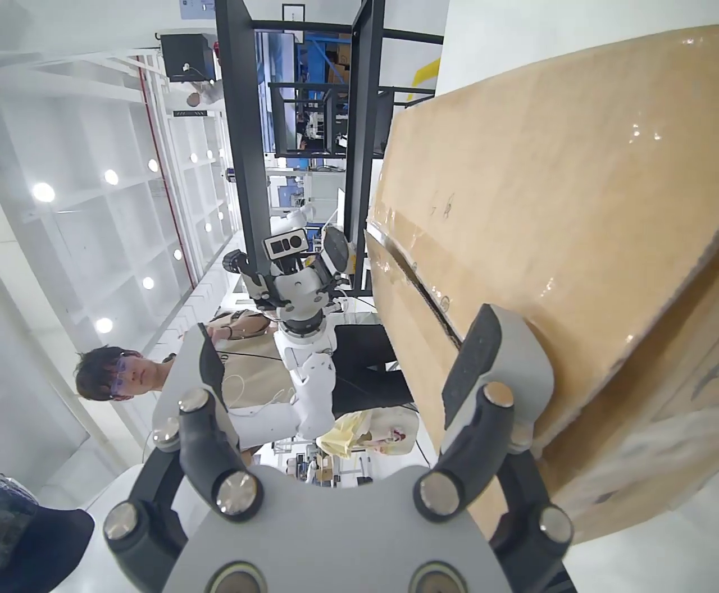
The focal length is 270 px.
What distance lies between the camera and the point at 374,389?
957 mm

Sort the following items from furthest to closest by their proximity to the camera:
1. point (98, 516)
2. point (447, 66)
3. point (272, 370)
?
1. point (272, 370)
2. point (447, 66)
3. point (98, 516)

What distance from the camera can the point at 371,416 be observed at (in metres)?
1.41

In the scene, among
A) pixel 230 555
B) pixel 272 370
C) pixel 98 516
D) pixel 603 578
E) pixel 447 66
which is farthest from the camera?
pixel 272 370

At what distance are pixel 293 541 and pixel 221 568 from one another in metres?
0.01

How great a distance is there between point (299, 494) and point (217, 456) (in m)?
0.02

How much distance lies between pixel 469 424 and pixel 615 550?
322mm

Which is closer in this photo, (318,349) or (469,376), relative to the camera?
(469,376)

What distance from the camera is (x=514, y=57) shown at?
12.28 inches

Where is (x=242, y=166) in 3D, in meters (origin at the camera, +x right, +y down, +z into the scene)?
(-0.288, -0.332, 0.677)

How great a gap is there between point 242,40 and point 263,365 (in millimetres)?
949

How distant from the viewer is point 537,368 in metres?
0.07

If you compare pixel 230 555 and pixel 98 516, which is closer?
pixel 230 555

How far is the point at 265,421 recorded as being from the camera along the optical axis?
0.61m

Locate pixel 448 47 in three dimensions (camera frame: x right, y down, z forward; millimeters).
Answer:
(172, -462, 467)

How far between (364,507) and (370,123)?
0.77m

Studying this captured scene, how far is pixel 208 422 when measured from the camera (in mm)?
69

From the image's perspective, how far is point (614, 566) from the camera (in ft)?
0.71

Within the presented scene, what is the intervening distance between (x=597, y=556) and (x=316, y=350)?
1.352 ft

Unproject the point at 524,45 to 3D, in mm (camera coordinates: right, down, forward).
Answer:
(201, -300, 293)

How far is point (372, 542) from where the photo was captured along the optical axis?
0.179 feet

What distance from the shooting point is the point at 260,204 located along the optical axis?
86.9 centimetres

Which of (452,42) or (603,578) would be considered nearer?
(603,578)
